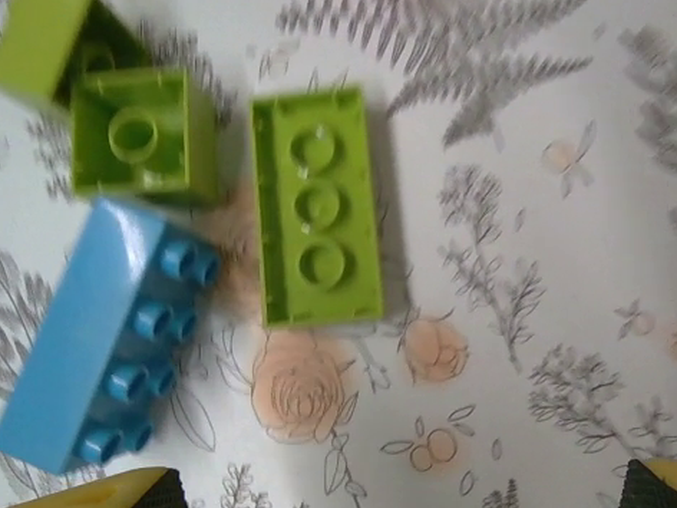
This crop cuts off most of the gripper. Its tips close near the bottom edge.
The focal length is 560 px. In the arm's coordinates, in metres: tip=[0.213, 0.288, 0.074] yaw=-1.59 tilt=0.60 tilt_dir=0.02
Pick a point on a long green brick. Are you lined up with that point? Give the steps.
Long green brick: pixel (319, 210)
Where the gripper would land if lowered straight down: (408, 444)
Error right in the image ≈ -0.022 m
Error up in the image ≈ 0.064 m
Image right, in the arm's axes = (cos(yaw), sin(yaw)) = (cos(-1.59), sin(-1.59)) = (-0.019, -1.000)
Image up, in the arm's axes = (-sin(yaw), cos(yaw)) = (1.000, -0.019)
Move = error right * image right + error up * image up = -0.022 * (-0.019, -1.000) + 0.064 * (1.000, -0.019) = (0.064, 0.021) m
New position = tip + move = (0.213, 0.288) + (0.064, 0.021) = (0.277, 0.309) m
Distance to move = sqrt(0.064^2 + 0.021^2) = 0.067 m
Lined up (within 0.02 m)? 0.067 >= 0.02, so no
